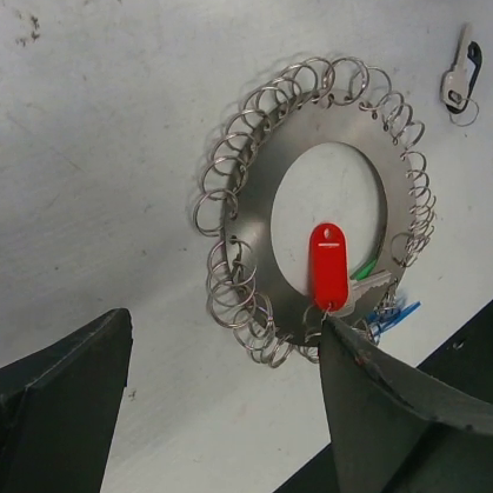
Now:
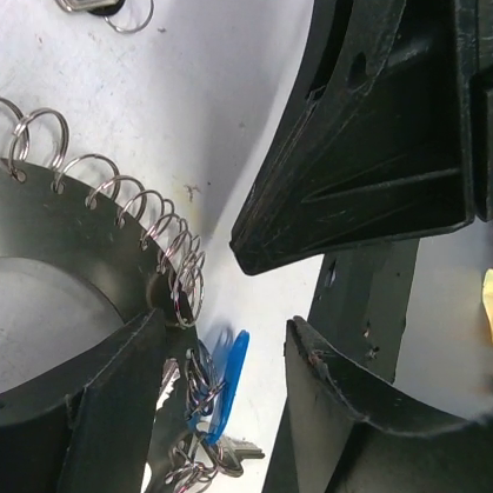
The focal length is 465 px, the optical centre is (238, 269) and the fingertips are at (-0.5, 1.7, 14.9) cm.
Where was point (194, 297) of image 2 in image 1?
[411, 257]
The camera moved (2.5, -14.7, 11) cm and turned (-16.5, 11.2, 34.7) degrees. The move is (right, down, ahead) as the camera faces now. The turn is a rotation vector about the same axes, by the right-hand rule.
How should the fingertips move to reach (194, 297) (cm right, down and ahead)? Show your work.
Match in image 1: (411, 257)
Lens distortion: small
Corrected for the turn = (411, 257) rotated by (16.5, -11.2, -34.7) degrees = (249, 55)
Parallax in y = 55 - 297 = -242 px
Pixels from centre = 55 - 269 = -214 px
Depth = (focal length · move down - pixels from centre · move ahead) / parallax = (465 · (-14.7) - (-214) · 11) / (-242) = (-6835.5 - (-2354)) / (-242) = -4481.5 / (-242) = 18.5 cm
Right of the camera = (x - centre x) · depth / focal length = (194 - 238) · 18.5 / 465 = -1.8 cm
Down from the camera = (y - centre y) · depth / focal length = (297 - 269) · 18.5 / 465 = 1.1 cm
Offset = (right, down, depth) - fingertips = (-1.8, 1.1, 18.5) - (-0.5, 1.7, 14.9) = (-1.3, -0.6, 3.6) cm
Between the fingers? no
